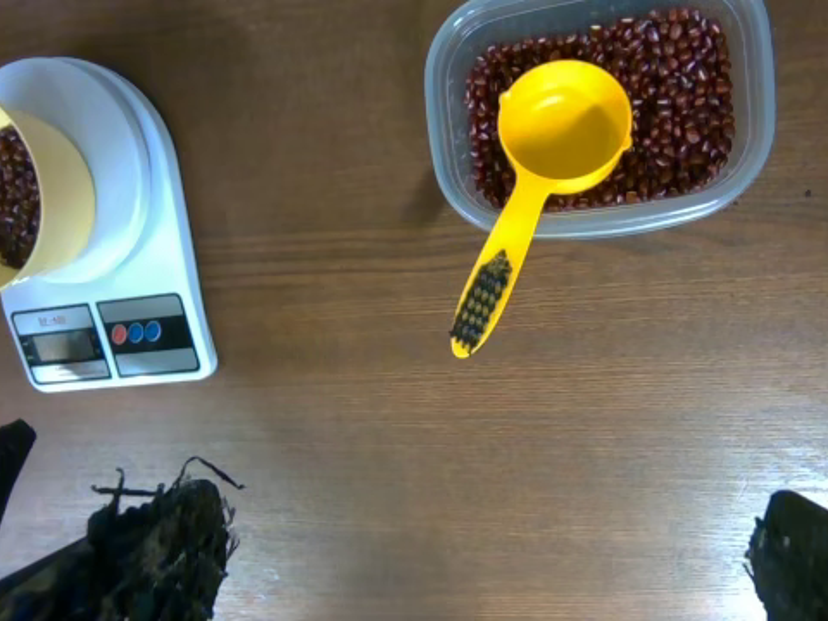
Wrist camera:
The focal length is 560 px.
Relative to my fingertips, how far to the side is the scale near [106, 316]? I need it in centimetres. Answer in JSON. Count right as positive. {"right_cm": -27.4}
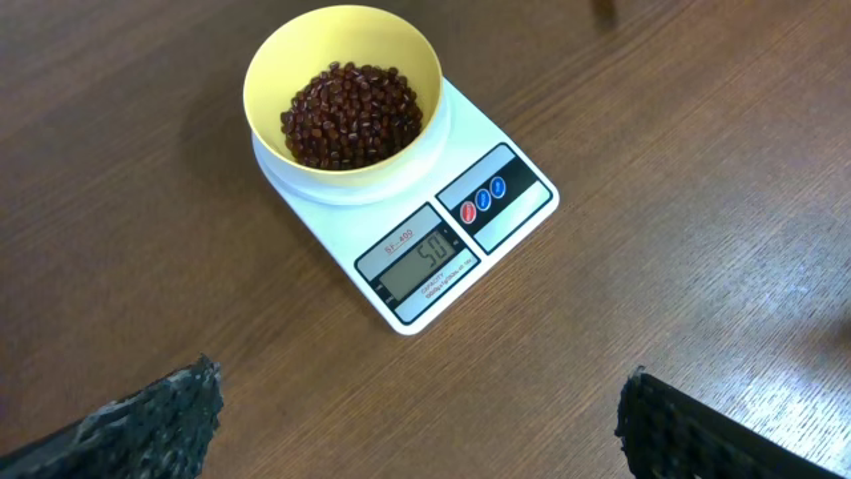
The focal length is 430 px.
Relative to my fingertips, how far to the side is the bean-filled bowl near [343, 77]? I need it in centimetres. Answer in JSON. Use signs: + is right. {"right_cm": -5.7}
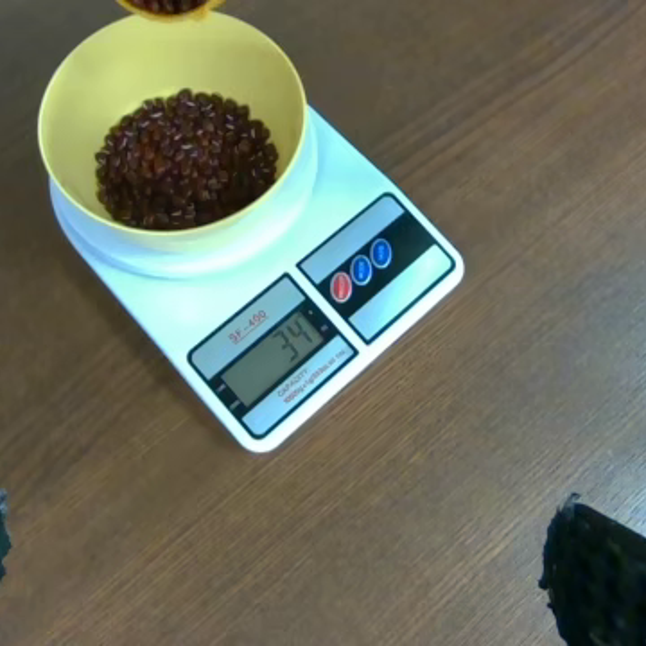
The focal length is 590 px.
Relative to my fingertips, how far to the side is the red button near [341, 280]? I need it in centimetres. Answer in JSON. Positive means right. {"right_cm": 3.0}
